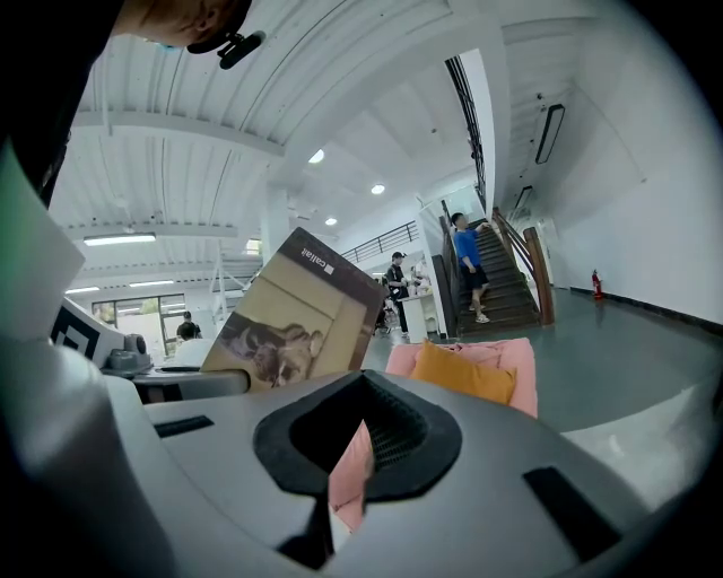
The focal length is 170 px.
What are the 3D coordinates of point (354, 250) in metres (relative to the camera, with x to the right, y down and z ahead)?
(-0.485, -1.923, 8.229)

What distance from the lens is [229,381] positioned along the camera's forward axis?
0.12m

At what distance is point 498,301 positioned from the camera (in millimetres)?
2392

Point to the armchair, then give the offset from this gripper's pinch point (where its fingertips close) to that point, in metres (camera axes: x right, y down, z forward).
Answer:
(512,362), offset (0.551, 0.218, 0.377)

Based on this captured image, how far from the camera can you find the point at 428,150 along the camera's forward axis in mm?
4663

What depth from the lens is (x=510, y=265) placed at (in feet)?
9.11

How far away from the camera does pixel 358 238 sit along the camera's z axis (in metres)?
8.04

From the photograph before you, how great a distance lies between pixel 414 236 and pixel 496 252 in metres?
3.68

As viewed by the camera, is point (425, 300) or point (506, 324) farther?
point (425, 300)

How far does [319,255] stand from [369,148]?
595.9 centimetres

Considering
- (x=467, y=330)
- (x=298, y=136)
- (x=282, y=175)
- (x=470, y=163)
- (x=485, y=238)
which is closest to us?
(x=298, y=136)

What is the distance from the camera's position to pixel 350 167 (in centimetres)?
507.7

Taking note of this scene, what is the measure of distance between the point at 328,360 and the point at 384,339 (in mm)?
3414

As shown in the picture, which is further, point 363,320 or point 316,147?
point 316,147

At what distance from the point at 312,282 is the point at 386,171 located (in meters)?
6.87

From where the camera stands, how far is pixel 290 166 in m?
1.46

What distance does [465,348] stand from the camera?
2.210 ft

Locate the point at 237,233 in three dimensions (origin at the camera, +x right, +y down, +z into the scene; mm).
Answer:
(-2279, -1017, 2602)
